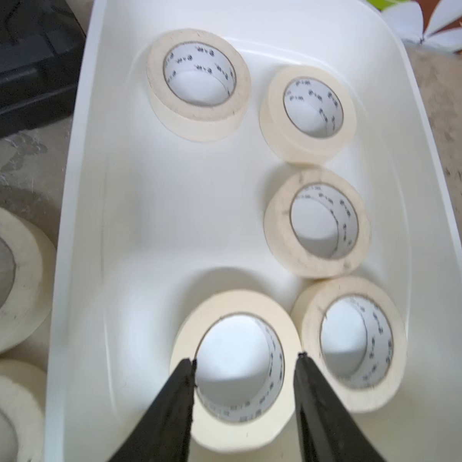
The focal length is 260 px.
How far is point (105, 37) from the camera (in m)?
0.210
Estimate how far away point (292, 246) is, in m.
0.259
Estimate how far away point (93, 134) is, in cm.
19.1
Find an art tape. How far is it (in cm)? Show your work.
Pixel: (316, 265)
Edges: (301, 172), (330, 277)
Apparent size = √((330 - 301)² + (277 - 172)²) = 109 px
Physical size ≈ 10.9 cm
Distance from the camera = focal length · physical size / apparent size = 260 · 10.9 / 109 = 26.0 cm
